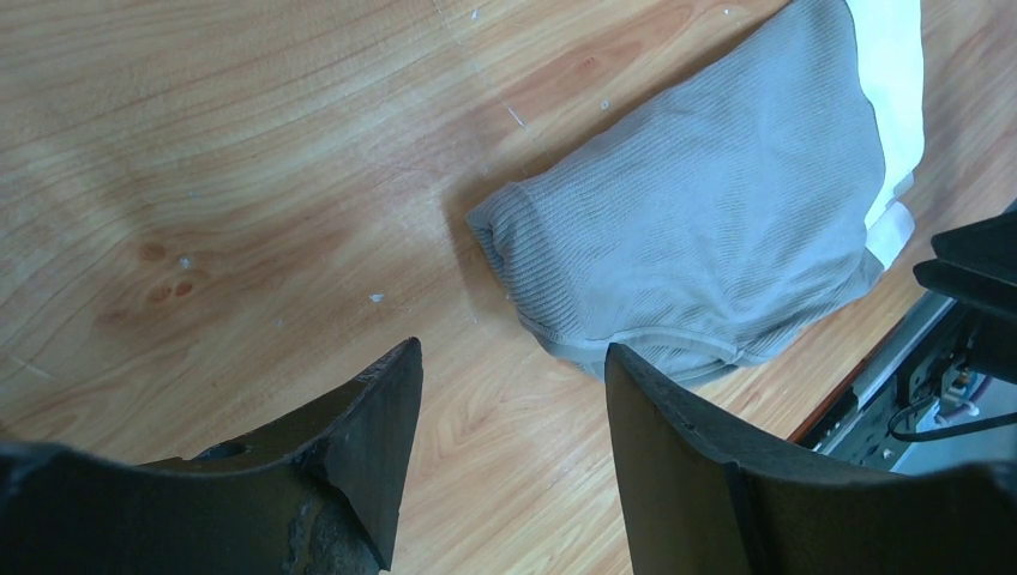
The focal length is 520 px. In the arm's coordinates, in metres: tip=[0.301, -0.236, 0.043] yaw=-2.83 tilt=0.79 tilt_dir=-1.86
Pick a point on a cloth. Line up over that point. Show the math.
Cloth: at (675, 248)
Spot straight below the gripper: (462, 319)
Gap right in the picture ≈ 0.086 m
Gap up in the picture ≈ 0.020 m
Picture right, in the arm's axes = (cos(yaw), sin(yaw)) = (cos(-2.83), sin(-2.83)) = (-0.952, -0.307)
Picture up, in the arm's axes = (-sin(yaw), cos(yaw)) = (0.307, -0.952)
Move = gap right × picture right + gap up × picture up = 0.086 × (-0.952, -0.307) + 0.020 × (0.307, -0.952) = (-0.076, -0.045) m
Target = tip + move = (0.301, -0.236) + (-0.076, -0.045) = (0.225, -0.281) m
Length of the move = √((-0.076)² + (-0.045)²) = 0.088 m
Already lined up (within 0.02 m)? 0.088 ≥ 0.02, so no
